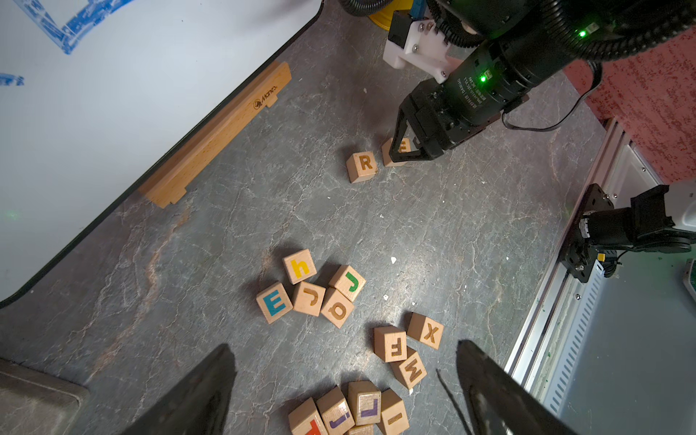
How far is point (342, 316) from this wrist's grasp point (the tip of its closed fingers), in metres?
0.191

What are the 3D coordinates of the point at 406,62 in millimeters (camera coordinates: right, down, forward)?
(69, -162, 275)

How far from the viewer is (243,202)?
291 millimetres

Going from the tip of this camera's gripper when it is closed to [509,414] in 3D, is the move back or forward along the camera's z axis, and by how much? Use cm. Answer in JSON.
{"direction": "back", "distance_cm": 3.0}

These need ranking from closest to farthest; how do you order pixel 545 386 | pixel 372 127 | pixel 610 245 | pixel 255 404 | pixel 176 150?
pixel 176 150
pixel 255 404
pixel 372 127
pixel 545 386
pixel 610 245

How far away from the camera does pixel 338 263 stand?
316mm

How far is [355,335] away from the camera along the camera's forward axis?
1.011ft

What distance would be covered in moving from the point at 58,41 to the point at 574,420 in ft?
2.370

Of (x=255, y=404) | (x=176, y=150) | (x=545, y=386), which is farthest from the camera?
(x=545, y=386)

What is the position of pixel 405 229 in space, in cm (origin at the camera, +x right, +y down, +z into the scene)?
(8.8, 1.9, 35.7)

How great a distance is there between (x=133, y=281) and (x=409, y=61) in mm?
357

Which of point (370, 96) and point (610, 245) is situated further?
point (610, 245)

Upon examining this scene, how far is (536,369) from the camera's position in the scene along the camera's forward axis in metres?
0.391

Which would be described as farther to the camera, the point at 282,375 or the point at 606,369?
the point at 606,369

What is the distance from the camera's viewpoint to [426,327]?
0.308m

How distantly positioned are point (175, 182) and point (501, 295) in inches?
18.37

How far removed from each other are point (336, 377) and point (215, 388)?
0.248 meters

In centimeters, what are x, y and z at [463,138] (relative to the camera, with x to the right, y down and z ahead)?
(11.5, -7.1, 23.8)

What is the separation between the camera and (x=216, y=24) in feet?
0.690

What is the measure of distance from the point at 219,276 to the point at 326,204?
0.148 metres

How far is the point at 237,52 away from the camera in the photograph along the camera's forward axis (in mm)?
238

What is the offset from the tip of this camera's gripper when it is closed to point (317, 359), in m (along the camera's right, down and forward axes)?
(-0.034, 0.109, 0.194)

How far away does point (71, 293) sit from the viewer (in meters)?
0.229

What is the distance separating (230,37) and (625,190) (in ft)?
2.674

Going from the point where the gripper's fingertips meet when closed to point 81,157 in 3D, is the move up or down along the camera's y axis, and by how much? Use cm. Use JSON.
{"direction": "up", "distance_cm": 9.0}

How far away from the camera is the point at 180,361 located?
24.7 centimetres

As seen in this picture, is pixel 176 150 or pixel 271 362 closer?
pixel 176 150
